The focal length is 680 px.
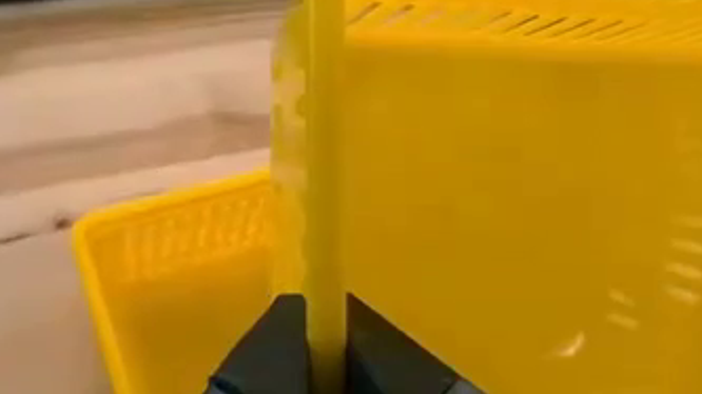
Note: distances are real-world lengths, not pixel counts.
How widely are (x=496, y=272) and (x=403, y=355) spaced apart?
0.355 feet

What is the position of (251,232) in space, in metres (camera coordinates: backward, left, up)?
(-0.279, 0.041, -0.015)

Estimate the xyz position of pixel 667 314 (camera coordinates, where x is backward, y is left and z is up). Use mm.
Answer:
(-210, -90, -34)

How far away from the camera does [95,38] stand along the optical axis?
312 mm

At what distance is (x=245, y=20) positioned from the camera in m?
0.343

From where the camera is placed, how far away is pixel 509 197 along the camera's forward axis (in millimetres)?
188

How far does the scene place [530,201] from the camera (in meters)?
0.191

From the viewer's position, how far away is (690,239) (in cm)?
21.2

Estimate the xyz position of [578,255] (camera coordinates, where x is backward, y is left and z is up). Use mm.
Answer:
(-198, -62, -16)

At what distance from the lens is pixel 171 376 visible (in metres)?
0.258

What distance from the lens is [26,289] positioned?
258 mm

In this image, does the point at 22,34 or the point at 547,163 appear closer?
the point at 547,163

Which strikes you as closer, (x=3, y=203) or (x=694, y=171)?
(x=694, y=171)

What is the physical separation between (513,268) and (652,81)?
2.67 inches

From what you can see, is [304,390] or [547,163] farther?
[547,163]

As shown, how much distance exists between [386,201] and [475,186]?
26mm

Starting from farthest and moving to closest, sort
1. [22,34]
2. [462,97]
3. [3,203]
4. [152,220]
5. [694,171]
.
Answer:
1. [22,34]
2. [3,203]
3. [152,220]
4. [694,171]
5. [462,97]

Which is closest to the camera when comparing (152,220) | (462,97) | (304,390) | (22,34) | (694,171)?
(304,390)

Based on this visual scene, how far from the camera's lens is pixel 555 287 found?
19.5cm

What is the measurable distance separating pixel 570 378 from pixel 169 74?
0.715 ft

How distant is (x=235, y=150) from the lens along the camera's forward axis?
31.3 cm

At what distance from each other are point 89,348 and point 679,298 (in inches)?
8.08

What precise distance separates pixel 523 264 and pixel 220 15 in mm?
216
